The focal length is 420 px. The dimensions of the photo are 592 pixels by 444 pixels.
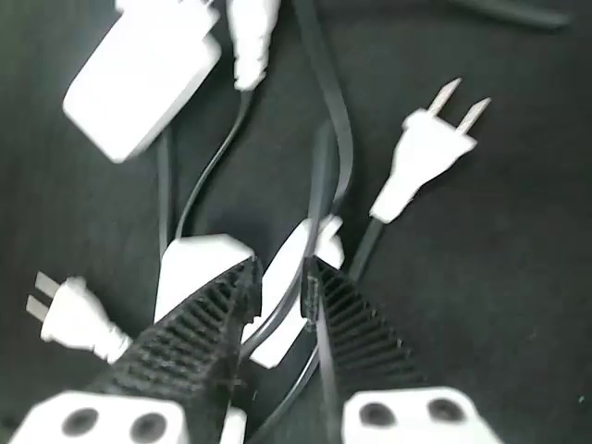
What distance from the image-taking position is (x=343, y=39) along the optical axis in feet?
0.515

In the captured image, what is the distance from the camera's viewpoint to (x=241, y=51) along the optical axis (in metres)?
0.153

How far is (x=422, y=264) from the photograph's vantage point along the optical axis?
0.170 meters

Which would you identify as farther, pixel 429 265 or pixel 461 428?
pixel 429 265

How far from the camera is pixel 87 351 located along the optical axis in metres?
0.195

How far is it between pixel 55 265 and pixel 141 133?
0.268 ft

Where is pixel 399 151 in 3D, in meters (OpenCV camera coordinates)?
(0.040, -0.024, 0.155)

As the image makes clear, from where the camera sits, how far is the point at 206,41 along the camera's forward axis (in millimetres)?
146

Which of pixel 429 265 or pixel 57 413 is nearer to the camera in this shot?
pixel 57 413

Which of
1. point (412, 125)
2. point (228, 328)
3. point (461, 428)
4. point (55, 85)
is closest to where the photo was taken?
point (461, 428)

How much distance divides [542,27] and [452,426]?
14.2 cm

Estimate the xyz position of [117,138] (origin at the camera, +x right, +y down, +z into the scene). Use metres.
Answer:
(-0.062, -0.028, 0.151)

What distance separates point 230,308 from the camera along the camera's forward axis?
0.108 meters

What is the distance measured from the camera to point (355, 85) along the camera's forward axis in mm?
160

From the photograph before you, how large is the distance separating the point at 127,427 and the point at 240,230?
109mm

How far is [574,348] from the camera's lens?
17.0 cm

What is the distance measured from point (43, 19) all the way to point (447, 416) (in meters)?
0.194
